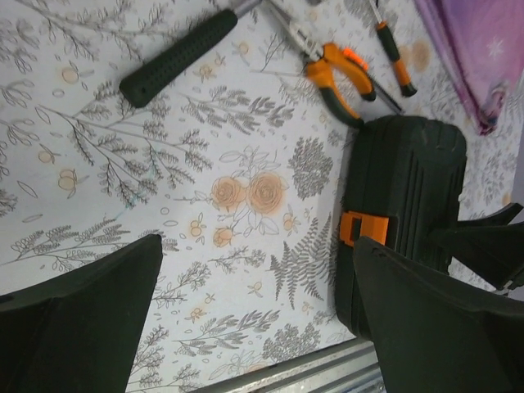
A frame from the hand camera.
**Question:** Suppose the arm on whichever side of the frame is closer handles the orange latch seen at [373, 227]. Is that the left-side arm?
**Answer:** no

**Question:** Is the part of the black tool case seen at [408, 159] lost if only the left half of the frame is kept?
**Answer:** yes

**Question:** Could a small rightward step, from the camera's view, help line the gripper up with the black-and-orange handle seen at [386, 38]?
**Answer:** yes

